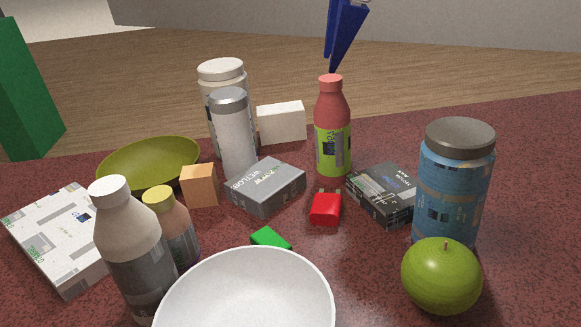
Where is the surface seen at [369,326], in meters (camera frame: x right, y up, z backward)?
(0.073, -0.150, -0.347)

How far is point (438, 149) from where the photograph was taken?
341 mm

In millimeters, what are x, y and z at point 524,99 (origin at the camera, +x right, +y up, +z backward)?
(431, 118, -698)

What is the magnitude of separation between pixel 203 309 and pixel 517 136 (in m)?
0.531

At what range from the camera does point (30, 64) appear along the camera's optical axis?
2060 mm

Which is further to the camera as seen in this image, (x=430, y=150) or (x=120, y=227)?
(x=430, y=150)

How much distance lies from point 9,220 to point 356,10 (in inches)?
21.08

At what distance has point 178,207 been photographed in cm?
38.5

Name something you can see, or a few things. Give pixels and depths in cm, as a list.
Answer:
- bowl [151, 162]: 62.1 cm
- jar [453, 179]: 34.3 cm
- box [60, 239]: 45.0 cm
- can [233, 129]: 50.4 cm

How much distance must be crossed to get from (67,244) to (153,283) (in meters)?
0.168

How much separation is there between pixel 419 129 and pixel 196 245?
42.3 cm

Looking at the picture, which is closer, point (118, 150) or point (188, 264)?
point (188, 264)

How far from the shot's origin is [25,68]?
2.016 metres

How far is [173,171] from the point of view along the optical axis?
0.595 meters

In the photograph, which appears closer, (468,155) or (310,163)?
(468,155)

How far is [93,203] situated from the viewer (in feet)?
0.997

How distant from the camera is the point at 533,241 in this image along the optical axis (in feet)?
1.355

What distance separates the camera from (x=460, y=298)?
1.033 feet
